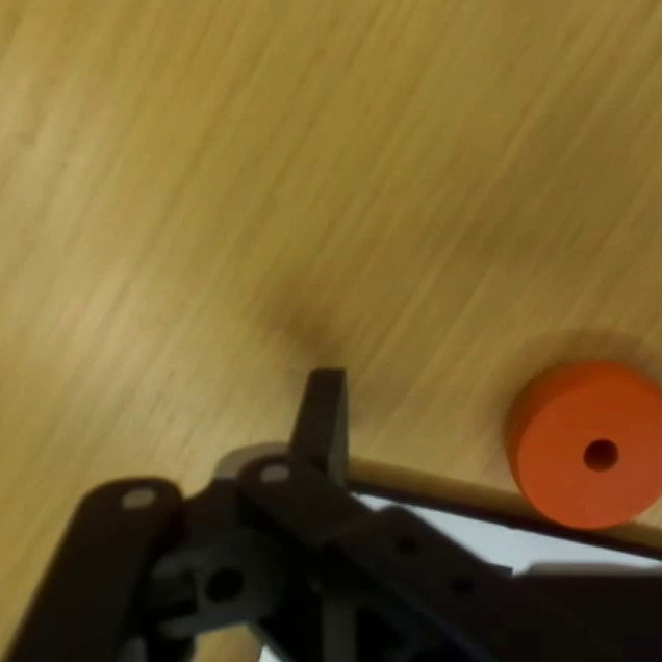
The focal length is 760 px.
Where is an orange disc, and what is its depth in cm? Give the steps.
Position in the image: (594, 424)
Edges: (593, 362), (593, 528)
Size in pixels = 528 - 362 = 166 px
Actual size ≈ 3.7 cm
Depth = focal length × actual size / size in pixels = 760 × 3.7 / 166 = 16.9 cm
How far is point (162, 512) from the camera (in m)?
0.10
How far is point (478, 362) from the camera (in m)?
0.16
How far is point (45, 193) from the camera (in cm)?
14.5
